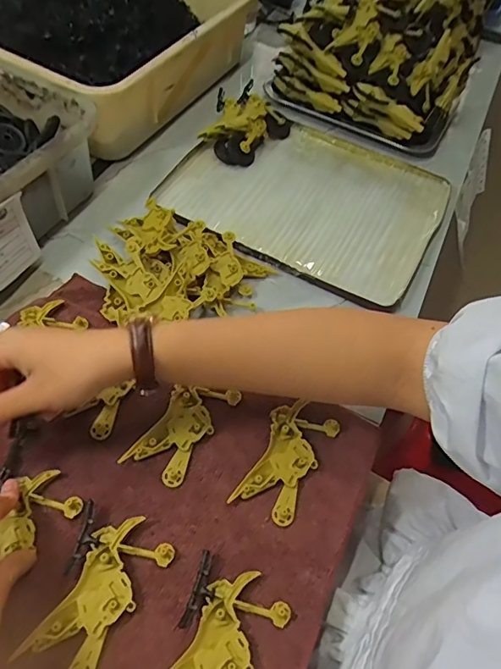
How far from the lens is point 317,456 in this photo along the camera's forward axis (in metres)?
0.392

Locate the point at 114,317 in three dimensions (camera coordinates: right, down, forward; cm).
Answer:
(-12.5, -1.6, 44.7)

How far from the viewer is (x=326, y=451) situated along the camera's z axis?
39.6cm

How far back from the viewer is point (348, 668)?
0.329 m

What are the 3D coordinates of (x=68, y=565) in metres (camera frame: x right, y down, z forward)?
(-0.123, 0.156, 0.328)

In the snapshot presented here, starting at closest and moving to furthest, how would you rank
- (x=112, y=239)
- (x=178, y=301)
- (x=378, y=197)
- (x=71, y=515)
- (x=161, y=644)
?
(x=161, y=644), (x=71, y=515), (x=178, y=301), (x=112, y=239), (x=378, y=197)

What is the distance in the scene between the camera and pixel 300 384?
339 mm

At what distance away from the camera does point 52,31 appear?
61.3 centimetres

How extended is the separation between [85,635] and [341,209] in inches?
18.72

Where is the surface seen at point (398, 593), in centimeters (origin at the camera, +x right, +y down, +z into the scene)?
(9.7, 16.9, 31.8)

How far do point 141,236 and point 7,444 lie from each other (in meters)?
0.227

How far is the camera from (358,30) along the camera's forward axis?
0.600 meters

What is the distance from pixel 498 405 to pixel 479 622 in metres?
0.104

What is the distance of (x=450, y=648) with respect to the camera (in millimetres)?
212

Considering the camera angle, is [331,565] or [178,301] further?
[178,301]

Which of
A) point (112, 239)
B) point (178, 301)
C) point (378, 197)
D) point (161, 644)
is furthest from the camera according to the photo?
point (378, 197)

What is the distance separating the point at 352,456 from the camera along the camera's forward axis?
0.397 m

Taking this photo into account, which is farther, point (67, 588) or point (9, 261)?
point (9, 261)

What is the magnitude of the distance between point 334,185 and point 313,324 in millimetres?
309

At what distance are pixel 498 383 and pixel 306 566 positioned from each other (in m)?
0.192

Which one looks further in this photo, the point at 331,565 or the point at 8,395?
the point at 331,565

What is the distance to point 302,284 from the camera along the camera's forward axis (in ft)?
1.678

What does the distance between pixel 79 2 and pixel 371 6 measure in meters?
0.373
